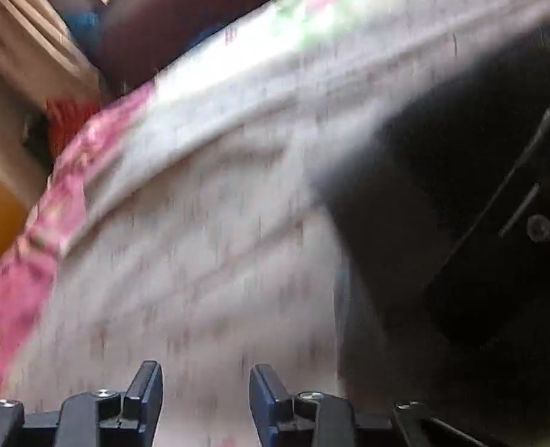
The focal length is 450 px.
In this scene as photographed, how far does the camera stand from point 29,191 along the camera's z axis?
2061 millimetres

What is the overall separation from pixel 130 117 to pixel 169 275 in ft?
2.385

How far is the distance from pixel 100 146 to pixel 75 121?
54.44 inches

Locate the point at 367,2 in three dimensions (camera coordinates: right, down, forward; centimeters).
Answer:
(15.1, -33.7, 62.2)

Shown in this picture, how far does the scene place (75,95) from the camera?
203.7 cm

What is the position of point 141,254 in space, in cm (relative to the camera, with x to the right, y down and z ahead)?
(-10.9, 2.5, 35.7)

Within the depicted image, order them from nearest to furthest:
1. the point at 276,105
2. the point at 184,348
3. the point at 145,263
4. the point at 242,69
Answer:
the point at 184,348
the point at 145,263
the point at 276,105
the point at 242,69

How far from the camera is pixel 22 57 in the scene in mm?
1931

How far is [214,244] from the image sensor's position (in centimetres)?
31.0

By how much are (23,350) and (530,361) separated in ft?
1.306

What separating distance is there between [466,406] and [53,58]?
231.3 centimetres

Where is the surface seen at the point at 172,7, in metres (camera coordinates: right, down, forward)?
(-0.450, -1.048, 1.953)

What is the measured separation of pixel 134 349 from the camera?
0.861 feet

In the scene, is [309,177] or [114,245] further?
[114,245]

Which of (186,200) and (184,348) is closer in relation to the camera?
(184,348)

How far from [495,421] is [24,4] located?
247.2 centimetres

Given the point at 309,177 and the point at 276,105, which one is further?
the point at 276,105

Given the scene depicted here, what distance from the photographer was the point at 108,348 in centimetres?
27.6

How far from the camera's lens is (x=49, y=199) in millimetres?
876

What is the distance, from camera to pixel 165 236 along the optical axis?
1.174 ft

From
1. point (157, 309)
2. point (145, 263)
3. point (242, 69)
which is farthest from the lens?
point (242, 69)

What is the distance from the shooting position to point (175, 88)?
890 mm

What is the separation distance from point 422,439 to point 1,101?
2.630 meters
